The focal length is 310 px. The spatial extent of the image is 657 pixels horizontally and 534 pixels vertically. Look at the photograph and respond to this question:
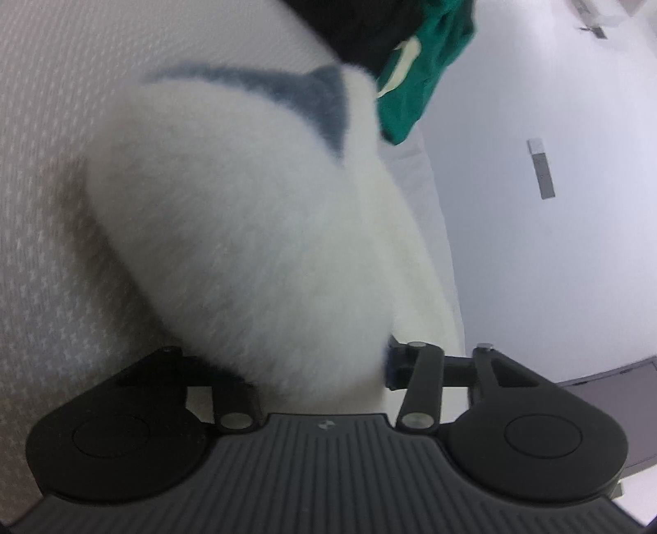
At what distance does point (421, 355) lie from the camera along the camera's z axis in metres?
0.103

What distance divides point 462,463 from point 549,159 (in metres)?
1.829

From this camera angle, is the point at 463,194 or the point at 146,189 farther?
the point at 463,194

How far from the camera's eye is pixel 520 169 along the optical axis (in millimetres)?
1393

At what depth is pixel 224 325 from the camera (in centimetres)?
8.2

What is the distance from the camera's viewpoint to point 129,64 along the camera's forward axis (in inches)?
3.71

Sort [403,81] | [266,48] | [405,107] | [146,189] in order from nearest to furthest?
1. [146,189]
2. [266,48]
3. [403,81]
4. [405,107]

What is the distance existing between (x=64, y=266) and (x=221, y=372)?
0.211 feet

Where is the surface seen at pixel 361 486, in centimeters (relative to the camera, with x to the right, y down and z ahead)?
(0.6, 3.8, 4.2)

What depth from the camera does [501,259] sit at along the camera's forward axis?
1583 millimetres

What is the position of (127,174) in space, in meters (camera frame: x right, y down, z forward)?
(-0.060, -0.026, 0.074)

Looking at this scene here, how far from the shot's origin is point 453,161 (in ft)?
5.005

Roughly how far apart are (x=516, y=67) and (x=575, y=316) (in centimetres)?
154.1

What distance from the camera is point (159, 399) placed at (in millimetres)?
61

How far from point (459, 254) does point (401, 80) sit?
1.522 m

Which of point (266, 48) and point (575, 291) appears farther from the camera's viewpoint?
point (575, 291)

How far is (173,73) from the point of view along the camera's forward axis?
0.382ft
